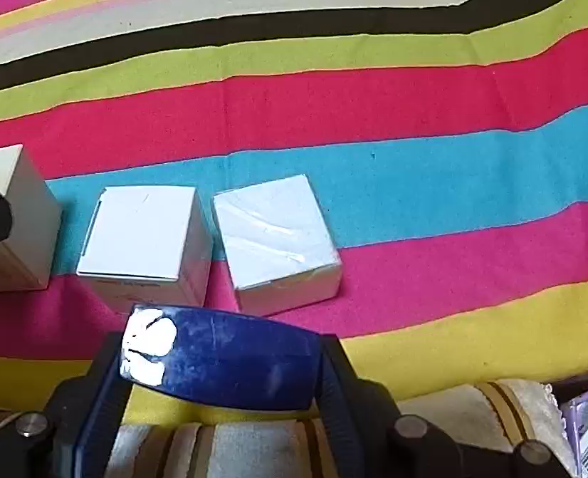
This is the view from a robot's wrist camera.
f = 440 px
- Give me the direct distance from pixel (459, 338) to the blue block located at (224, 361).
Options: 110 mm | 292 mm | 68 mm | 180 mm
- 110 mm
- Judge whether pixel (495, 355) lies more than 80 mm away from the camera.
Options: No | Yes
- Yes
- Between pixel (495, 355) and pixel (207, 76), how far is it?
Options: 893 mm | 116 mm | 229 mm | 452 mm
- 229 mm
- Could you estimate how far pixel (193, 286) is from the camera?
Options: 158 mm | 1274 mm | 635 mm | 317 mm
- 158 mm
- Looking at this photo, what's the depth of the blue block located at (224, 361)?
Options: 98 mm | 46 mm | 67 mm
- 98 mm
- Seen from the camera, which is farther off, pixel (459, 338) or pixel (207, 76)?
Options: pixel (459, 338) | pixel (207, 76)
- pixel (207, 76)
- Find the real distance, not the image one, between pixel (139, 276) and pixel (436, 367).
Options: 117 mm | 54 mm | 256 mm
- 117 mm
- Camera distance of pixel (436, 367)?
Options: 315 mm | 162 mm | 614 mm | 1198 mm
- 162 mm
